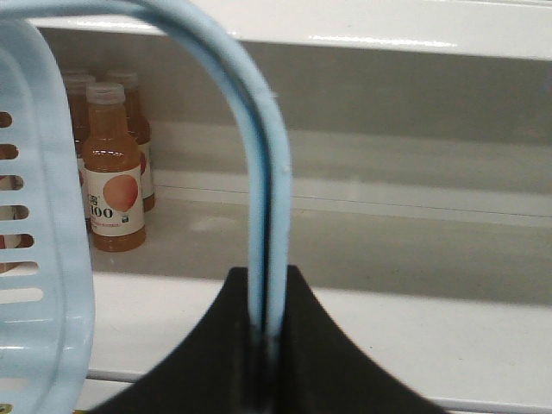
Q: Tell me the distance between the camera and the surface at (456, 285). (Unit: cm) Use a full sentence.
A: The range from the camera to the surface at (456, 285) is 47.4 centimeters.
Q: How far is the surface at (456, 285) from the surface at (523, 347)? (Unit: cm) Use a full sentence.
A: In the real scene, the surface at (456, 285) and the surface at (523, 347) are separated by 9.3 centimeters, point to point.
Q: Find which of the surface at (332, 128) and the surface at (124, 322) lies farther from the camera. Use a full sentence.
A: From the camera's viewpoint, the farther of the surface at (332, 128) and the surface at (124, 322) is the surface at (332, 128).
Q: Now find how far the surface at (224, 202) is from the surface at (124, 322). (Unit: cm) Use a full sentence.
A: The distance from the surface at (124, 322) to the surface at (224, 202) is 25.5 centimeters.
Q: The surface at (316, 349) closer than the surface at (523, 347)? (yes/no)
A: Yes
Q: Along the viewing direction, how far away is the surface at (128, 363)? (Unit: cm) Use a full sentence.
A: The picture puts the surface at (128, 363) at a depth of 35.1 centimeters.
